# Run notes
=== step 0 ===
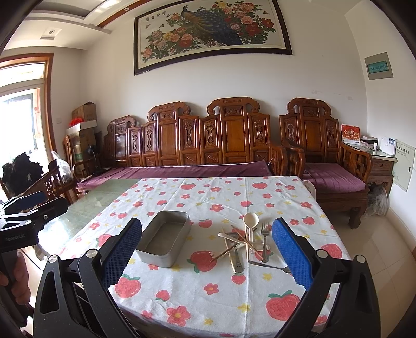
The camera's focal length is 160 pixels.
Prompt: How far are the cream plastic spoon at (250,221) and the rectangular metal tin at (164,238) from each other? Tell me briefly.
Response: Estimated: 30.3 centimetres.

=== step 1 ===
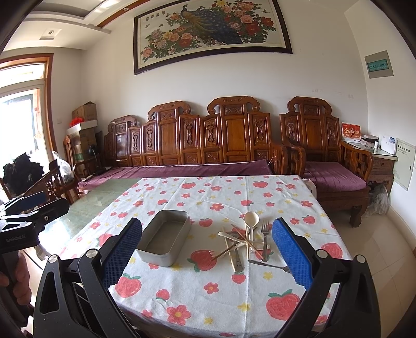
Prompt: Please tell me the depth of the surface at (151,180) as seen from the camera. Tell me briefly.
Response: Somewhere near 101.0 centimetres.

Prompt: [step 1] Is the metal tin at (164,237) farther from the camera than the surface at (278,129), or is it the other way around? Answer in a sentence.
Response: The surface at (278,129) sits farther back.

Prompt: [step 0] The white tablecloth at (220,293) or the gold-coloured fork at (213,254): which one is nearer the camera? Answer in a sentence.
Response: The white tablecloth is the nearer one.

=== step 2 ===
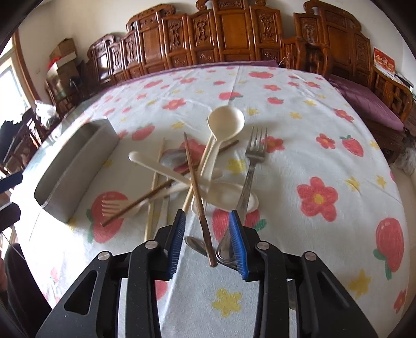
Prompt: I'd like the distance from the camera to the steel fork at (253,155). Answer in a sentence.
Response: I'd say 19.9 centimetres.

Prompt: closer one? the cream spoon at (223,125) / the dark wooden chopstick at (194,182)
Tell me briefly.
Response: The dark wooden chopstick, I think.

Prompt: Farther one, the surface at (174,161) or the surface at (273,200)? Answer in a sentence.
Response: That's the surface at (174,161).

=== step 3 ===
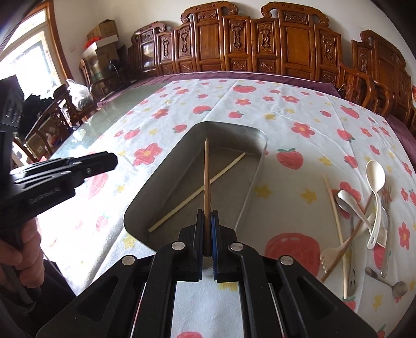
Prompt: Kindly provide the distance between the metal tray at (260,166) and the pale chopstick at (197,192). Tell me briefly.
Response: Just about 9.8 centimetres.

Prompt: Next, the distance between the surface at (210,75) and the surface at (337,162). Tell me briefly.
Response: Roughly 106.8 centimetres.

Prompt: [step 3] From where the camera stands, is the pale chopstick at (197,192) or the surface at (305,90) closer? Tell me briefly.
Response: Going with the pale chopstick at (197,192).

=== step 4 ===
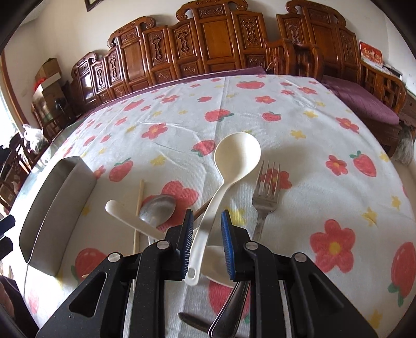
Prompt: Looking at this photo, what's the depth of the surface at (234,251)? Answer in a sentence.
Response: It's roughly 7.5 centimetres from the lens.

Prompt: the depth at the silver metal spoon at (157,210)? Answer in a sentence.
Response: That's 16.6 centimetres.

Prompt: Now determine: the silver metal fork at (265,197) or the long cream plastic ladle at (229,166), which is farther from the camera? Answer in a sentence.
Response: It would be the long cream plastic ladle.

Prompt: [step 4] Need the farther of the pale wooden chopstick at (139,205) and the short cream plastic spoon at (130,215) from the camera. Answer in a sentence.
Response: I'd go with the pale wooden chopstick.

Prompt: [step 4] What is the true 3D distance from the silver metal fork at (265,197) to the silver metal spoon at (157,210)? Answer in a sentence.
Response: I get 11.5 centimetres.

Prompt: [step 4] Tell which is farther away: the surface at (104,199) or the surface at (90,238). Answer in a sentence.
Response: My answer is the surface at (104,199).

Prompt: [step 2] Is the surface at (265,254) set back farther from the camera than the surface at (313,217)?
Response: No

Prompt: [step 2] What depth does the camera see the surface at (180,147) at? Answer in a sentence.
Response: That's 23.5 centimetres.

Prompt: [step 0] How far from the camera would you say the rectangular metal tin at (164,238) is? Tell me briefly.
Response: Looks like 50.0 centimetres.

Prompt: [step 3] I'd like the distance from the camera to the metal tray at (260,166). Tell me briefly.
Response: Somewhere near 19.0 centimetres.

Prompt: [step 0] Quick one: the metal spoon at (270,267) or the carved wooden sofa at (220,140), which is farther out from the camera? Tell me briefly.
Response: Probably the carved wooden sofa.

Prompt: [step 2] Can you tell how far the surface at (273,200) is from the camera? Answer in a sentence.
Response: Its depth is about 15.8 centimetres.

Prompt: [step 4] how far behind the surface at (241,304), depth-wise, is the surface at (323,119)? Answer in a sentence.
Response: The surface at (323,119) is farther by 14.2 centimetres.

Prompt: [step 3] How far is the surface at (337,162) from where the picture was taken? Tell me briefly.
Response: Depth: 22.6 centimetres.

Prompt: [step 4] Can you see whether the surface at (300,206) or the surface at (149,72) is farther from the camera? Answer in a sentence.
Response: I think the surface at (149,72).

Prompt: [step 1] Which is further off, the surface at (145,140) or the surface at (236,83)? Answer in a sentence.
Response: The surface at (145,140) sits farther back.

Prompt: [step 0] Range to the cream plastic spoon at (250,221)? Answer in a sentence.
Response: It's 53.0 centimetres away.

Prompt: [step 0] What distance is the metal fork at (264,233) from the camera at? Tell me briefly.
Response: About 47.0 centimetres.

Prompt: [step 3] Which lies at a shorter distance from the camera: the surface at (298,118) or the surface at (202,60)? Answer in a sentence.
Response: The surface at (298,118) is nearer.

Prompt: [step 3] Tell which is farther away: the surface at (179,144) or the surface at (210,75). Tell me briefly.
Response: Looks like the surface at (210,75).

